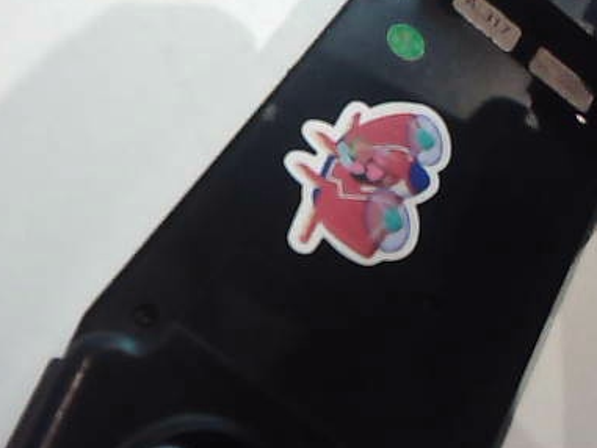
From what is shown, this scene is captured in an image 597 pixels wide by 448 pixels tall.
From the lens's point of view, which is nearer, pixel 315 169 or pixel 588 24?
pixel 315 169

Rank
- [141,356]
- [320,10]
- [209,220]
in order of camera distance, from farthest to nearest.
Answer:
[320,10], [209,220], [141,356]

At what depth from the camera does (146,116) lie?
0.17 metres

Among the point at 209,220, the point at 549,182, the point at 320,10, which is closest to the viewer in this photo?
the point at 209,220

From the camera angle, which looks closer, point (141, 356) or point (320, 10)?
point (141, 356)

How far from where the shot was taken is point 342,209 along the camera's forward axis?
0.467 feet

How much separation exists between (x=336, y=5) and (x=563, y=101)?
6.8cm

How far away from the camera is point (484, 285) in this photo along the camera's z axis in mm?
147

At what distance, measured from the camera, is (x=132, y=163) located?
161 mm

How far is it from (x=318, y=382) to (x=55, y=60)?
9.4 cm

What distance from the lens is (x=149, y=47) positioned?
0.17 meters

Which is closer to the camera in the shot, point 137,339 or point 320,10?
point 137,339

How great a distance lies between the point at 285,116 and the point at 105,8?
58mm

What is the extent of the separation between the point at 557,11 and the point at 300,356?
0.11 metres

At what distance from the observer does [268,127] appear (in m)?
0.14

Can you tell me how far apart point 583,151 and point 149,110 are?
0.343 ft

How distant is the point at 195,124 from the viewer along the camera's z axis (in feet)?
0.56

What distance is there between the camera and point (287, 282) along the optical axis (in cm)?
13.2

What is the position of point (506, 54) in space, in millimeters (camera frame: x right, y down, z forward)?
(51, -42, 175)

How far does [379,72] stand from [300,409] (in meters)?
0.08

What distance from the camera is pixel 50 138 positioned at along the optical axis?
0.15m

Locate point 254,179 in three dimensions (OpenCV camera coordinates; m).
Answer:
(-0.009, -0.009, 0.138)

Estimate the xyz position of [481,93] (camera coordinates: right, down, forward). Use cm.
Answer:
(4.3, -3.1, 16.8)
